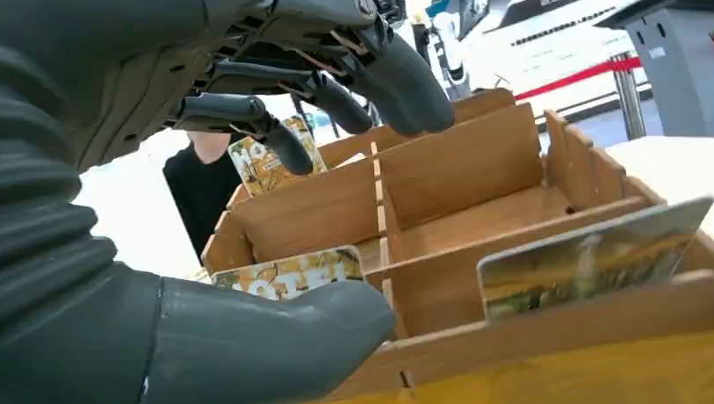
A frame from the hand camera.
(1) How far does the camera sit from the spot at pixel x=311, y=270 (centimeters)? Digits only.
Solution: 12.9
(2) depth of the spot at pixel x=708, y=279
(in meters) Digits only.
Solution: 0.117
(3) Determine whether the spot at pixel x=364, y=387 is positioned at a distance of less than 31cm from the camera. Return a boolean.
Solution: True
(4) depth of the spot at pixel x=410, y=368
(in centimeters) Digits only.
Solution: 12.9
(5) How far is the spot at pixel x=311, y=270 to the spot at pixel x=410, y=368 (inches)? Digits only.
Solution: 1.9
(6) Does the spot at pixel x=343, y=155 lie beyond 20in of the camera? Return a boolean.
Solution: False
